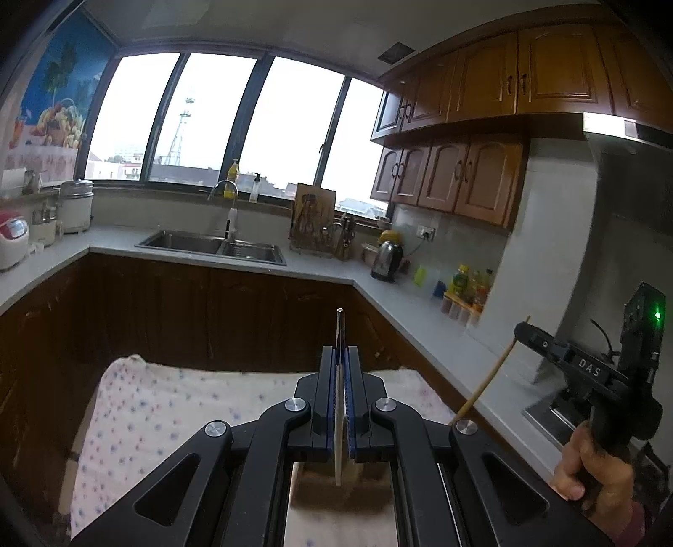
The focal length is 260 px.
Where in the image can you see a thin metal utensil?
(340, 333)

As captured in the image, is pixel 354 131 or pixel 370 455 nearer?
pixel 370 455

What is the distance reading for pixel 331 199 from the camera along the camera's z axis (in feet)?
4.679

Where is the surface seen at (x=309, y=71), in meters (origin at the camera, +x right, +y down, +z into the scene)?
(-0.213, -1.533, 1.356)

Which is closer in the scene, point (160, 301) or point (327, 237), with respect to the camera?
point (160, 301)

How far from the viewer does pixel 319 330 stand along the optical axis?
1.244m

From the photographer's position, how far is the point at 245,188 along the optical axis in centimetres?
146.2

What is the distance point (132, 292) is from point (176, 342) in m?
0.332

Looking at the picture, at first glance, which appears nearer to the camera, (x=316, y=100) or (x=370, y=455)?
(x=370, y=455)

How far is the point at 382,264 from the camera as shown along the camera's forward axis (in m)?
1.250

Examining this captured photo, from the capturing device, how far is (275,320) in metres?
1.165

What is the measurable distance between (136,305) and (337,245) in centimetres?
115.9

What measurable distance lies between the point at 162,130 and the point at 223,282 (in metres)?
1.309

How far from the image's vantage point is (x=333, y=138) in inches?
62.01

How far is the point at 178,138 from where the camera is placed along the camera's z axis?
51.26 inches

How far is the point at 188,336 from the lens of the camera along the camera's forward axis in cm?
107.6

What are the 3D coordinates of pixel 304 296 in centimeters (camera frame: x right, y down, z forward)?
(-15.6, 4.1, 116.2)

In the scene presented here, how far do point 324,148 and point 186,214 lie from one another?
3.291ft
